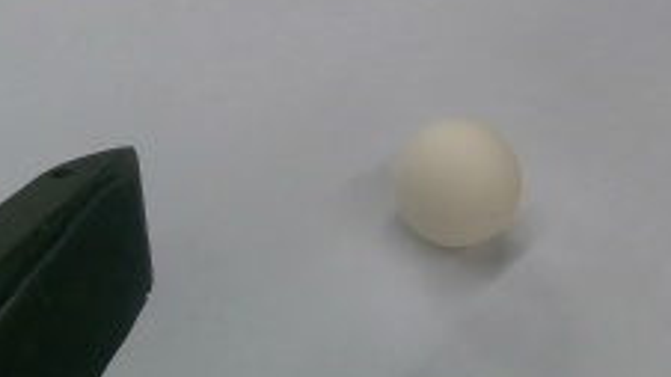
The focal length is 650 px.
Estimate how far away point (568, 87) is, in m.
0.296
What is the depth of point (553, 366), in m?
0.176
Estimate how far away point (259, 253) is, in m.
0.196
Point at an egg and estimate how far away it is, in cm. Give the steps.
Location: (458, 182)
Opposite edges: (396, 184), (524, 184)
Apparent span = 524 − 396 = 128 px
Actual span ≈ 3.8 cm
Depth = focal length × actual span ÷ apparent span = 650 × 3.8 ÷ 128 = 19.3 cm
